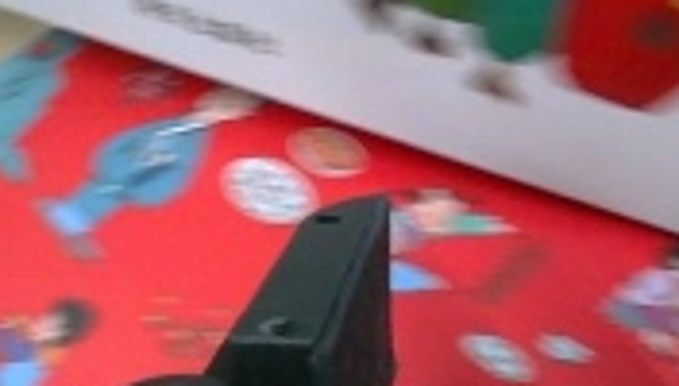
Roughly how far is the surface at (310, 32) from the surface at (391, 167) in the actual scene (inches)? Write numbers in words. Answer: one inch
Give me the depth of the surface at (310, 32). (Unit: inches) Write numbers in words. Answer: five inches
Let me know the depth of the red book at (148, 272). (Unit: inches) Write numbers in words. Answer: six inches
